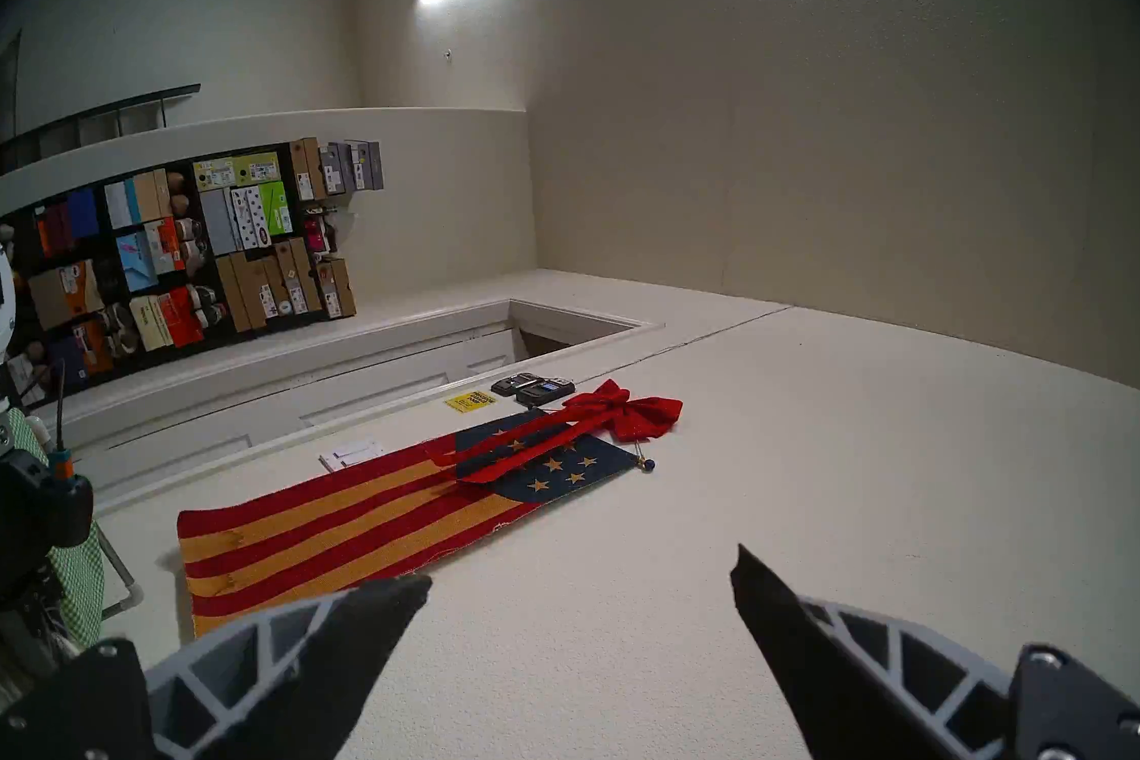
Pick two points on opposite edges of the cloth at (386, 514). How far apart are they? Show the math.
Physical size ~ 73.1 cm
Edge pixels: (186, 575), (614, 446)
Apparent size = sqrt((614 - 186)**2 + (575 - 446)**2) = 447 px
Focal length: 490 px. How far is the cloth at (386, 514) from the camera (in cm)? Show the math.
Distance from the camera = focal length * physical size / apparent size = 490 * 73.1 / 447 = 80.1 cm
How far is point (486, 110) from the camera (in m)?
2.491
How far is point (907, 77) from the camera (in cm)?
129.4
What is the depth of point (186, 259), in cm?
161.3
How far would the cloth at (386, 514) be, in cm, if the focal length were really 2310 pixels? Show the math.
Distance from the camera = focal length * physical size / apparent size = 2310 * 73.1 / 447 = 377.8 cm
